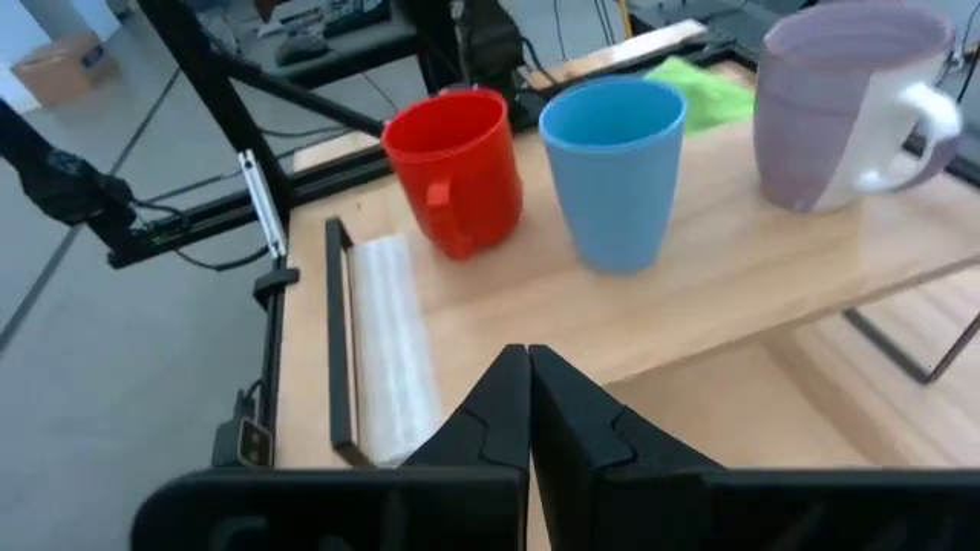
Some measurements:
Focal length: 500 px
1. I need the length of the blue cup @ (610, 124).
11.5cm.
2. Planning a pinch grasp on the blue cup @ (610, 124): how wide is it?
6.9cm.
